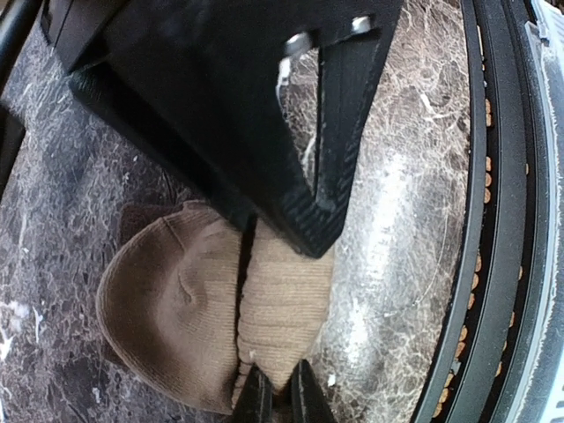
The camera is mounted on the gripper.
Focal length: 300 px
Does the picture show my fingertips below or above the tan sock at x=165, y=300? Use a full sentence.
In the picture, the fingertips are below the tan sock at x=165, y=300.
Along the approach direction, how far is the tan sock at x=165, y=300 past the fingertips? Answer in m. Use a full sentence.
Measured along the approach axis, the fingertips are short of the tan sock at x=165, y=300 by 0.020 m.
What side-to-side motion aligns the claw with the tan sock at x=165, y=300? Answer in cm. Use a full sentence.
The left/right displacement of the tan sock at x=165, y=300 relative to the tool tip is 4.2 cm left.
